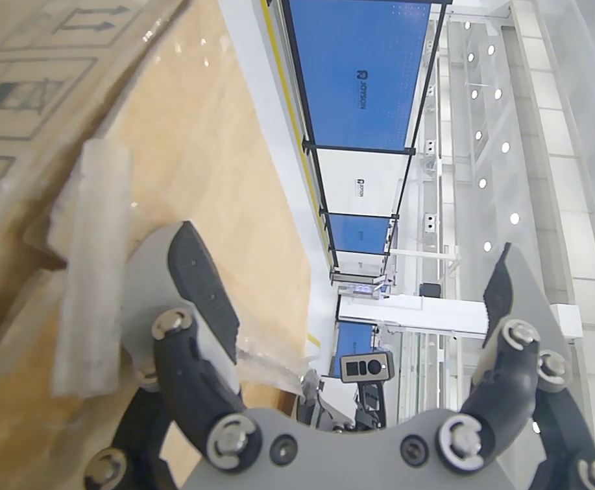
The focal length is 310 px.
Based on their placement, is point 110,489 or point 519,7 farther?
point 519,7

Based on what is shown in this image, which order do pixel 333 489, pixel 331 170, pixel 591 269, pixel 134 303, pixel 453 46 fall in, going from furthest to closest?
1. pixel 453 46
2. pixel 591 269
3. pixel 331 170
4. pixel 134 303
5. pixel 333 489

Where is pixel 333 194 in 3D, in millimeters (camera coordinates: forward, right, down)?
(3758, 446, -614)

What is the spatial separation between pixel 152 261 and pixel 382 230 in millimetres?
4363

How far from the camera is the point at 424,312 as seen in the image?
5690mm

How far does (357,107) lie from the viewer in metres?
2.549

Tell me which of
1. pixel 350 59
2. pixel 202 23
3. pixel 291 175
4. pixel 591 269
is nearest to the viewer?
pixel 202 23

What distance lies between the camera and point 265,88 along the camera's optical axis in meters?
2.098

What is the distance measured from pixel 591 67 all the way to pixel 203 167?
760.0cm

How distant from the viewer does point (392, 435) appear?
61 mm

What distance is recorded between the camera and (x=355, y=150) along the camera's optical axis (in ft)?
9.892

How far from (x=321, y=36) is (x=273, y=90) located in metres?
0.498

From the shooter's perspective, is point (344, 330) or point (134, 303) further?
point (344, 330)

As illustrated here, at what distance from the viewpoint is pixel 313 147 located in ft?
10.102

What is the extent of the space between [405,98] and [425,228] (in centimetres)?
500.3

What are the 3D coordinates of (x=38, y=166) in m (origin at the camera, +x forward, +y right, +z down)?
(0.077, -0.059, -0.018)

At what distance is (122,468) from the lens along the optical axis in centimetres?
7.4

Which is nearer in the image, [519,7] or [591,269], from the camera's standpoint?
[591,269]

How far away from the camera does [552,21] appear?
17.040ft

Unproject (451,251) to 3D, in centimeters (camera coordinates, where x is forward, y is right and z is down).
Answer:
(664.4, 350.8, 16.9)

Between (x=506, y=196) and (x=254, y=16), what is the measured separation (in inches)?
251.21

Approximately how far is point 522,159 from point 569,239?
2.058 meters

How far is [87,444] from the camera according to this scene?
0.094 m
